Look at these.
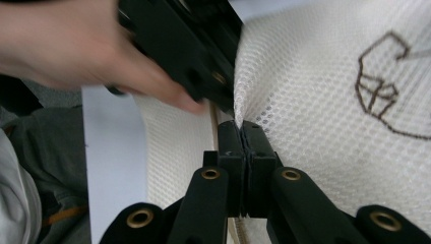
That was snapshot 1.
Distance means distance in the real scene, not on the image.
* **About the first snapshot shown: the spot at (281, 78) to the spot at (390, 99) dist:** 6.7 centimeters
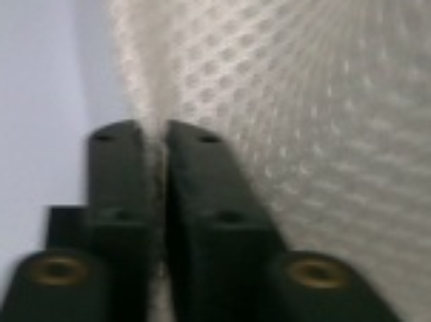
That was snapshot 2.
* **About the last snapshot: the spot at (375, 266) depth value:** 12.9 centimeters
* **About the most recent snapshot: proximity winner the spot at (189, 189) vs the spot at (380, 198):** The spot at (189, 189)
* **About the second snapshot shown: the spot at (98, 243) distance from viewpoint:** 7.6 centimeters
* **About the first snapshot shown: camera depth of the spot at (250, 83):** 13.1 centimeters
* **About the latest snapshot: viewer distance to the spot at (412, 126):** 13.0 centimeters
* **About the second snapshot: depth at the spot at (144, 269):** 7.7 centimeters
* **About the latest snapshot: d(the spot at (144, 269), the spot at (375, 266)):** 6.5 centimeters
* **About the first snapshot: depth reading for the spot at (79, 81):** 14.2 centimeters
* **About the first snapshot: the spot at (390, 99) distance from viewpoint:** 13.5 centimeters
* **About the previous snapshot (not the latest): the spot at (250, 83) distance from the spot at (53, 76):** 12.4 centimeters
